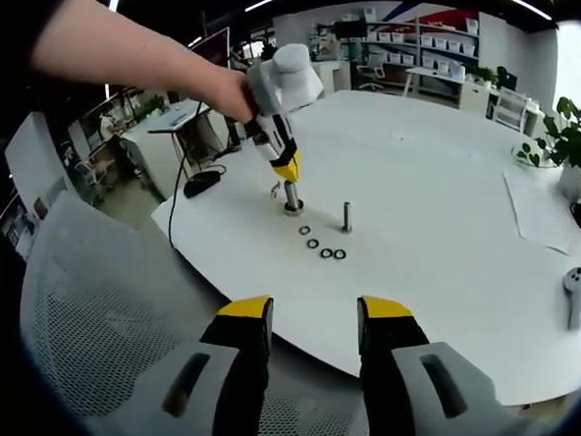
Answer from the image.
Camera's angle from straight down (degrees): 45°
